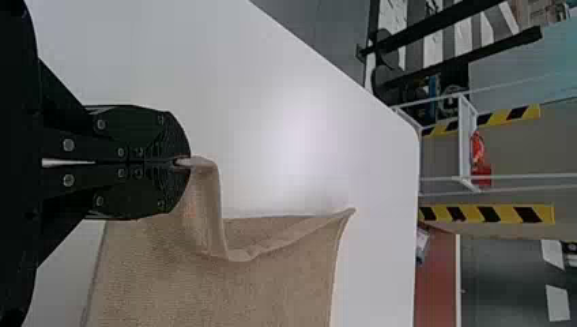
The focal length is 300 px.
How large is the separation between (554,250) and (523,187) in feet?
19.187

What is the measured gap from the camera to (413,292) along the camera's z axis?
51.1 centimetres

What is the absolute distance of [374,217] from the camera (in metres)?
0.467

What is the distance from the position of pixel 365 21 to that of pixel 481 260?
2.705 meters

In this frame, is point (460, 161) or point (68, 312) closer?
point (68, 312)

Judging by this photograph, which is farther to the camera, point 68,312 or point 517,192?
point 517,192

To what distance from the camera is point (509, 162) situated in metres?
1.787

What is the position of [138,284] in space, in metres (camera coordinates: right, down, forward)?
(-0.124, 0.100, 0.241)

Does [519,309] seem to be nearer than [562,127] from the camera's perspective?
No

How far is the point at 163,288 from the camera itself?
0.255 m

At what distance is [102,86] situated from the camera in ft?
0.801

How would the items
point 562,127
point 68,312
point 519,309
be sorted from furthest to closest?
1. point 519,309
2. point 562,127
3. point 68,312

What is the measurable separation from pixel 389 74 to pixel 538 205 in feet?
3.965

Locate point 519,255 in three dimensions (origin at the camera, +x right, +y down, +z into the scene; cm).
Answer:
(319.8, 129.3, 404.7)

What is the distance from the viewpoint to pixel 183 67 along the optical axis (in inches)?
11.46

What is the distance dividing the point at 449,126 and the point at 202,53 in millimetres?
2219

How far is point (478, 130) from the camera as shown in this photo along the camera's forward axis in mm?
1974

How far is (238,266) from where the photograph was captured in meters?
0.304

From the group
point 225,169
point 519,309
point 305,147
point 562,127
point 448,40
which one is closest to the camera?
point 225,169

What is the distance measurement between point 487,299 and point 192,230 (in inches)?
150.25

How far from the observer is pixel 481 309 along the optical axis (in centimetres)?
291.6

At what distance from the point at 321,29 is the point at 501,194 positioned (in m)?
1.468

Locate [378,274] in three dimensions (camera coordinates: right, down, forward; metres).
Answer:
(0.140, 0.174, 0.456)
